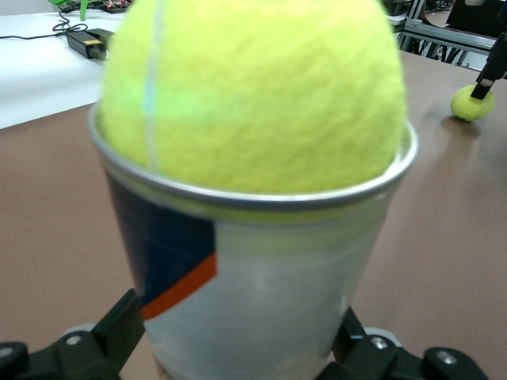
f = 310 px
Using the gripper's own axes, the move from the fingertips to the fuzzy yellow-green tennis ball near (270, 96) is 1 inch to the right, 4 inches up and 4 inches back.
In the end effector frame, the vertical misalignment between the approach axis and the tennis-ball can is 2 inches up.
